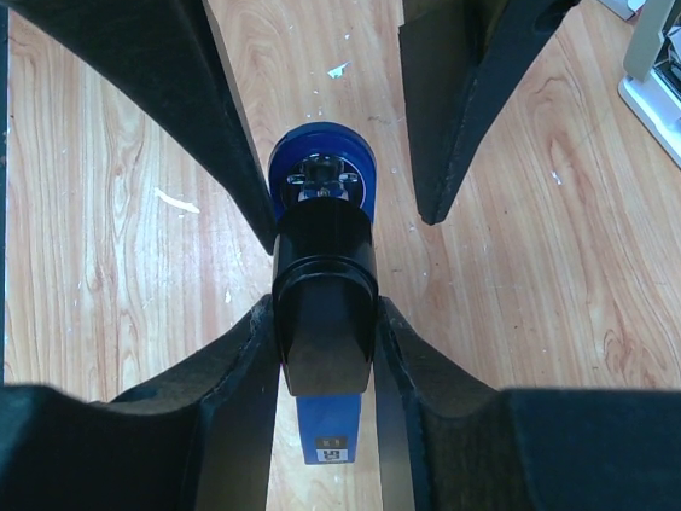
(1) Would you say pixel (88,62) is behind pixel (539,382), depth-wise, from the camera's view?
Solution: Nope
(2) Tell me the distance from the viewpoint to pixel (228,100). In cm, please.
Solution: 9
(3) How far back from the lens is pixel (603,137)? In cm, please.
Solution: 30
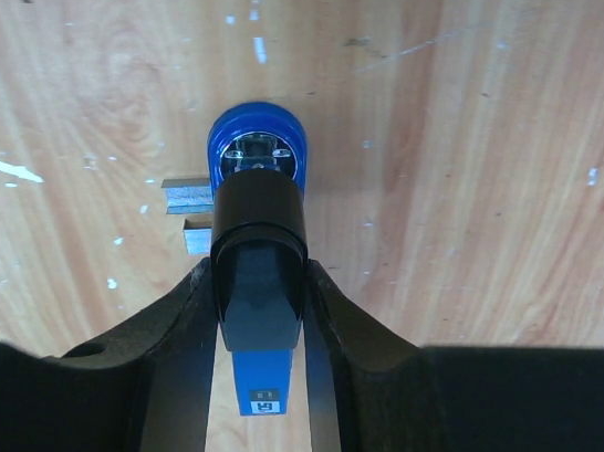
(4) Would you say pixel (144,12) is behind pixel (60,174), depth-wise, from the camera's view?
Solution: Nope
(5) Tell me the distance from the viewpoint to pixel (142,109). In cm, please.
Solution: 15
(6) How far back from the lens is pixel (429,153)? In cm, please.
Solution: 17
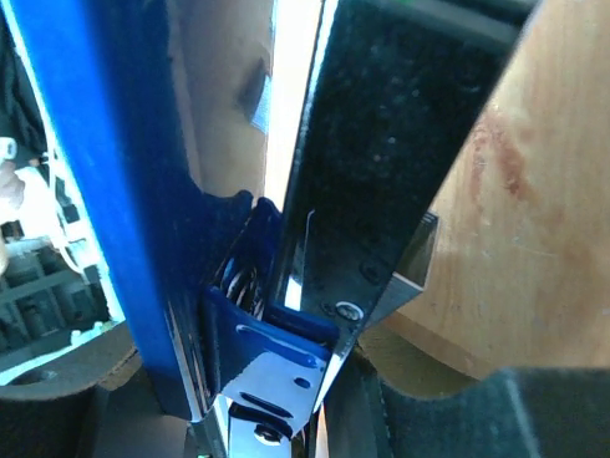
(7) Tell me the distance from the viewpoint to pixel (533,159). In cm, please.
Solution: 8
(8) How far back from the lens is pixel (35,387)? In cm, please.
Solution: 6
